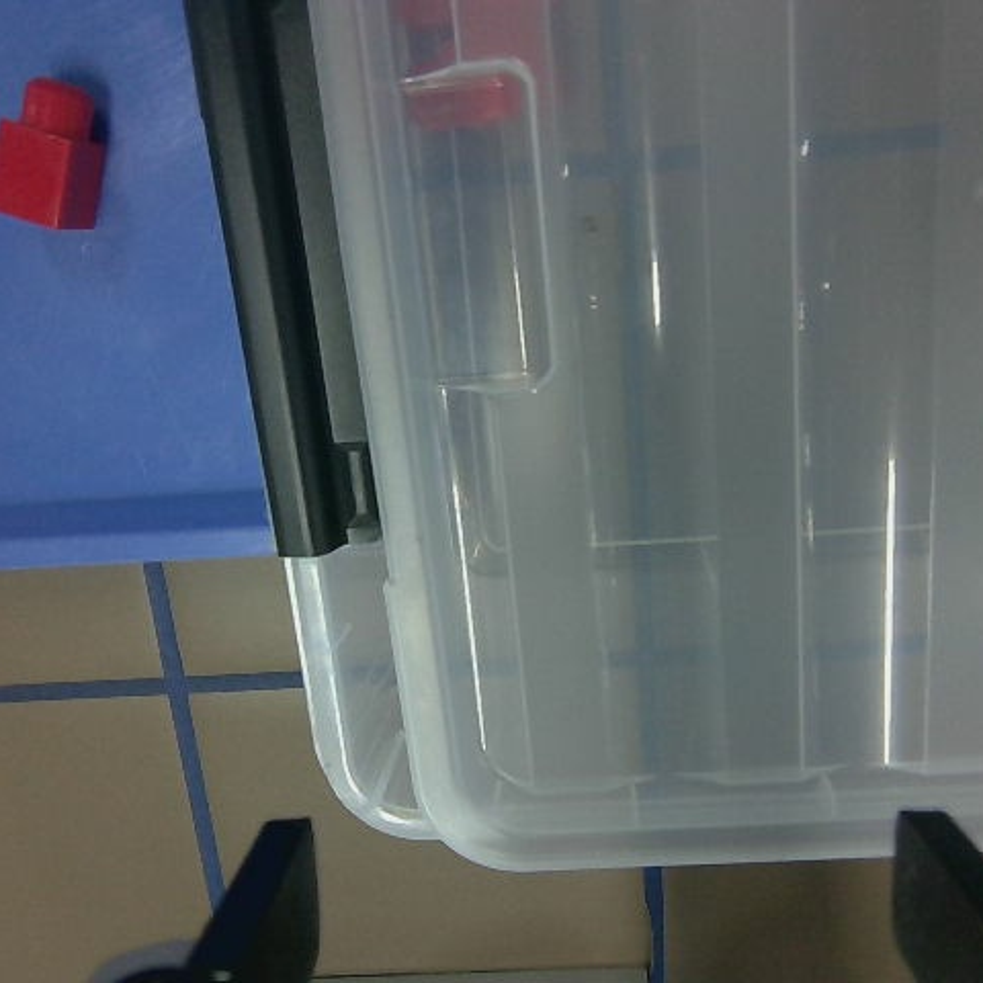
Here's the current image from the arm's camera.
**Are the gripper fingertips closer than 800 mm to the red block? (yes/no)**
yes

